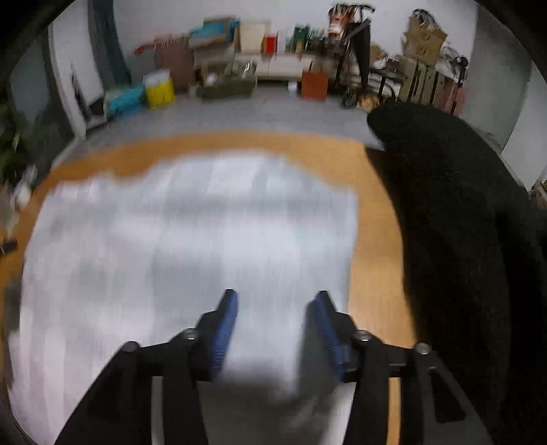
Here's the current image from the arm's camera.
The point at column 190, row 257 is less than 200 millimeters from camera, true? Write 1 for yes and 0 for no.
1
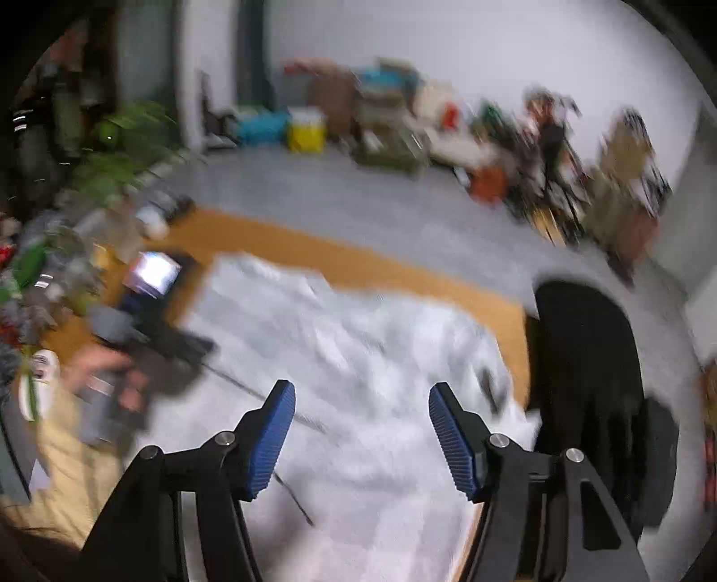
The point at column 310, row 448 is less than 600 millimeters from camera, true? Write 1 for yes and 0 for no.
1
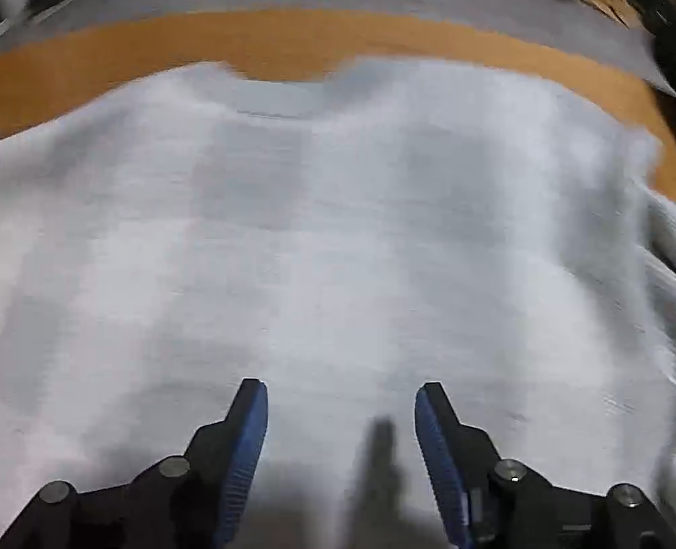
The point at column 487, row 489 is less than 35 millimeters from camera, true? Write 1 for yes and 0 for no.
0
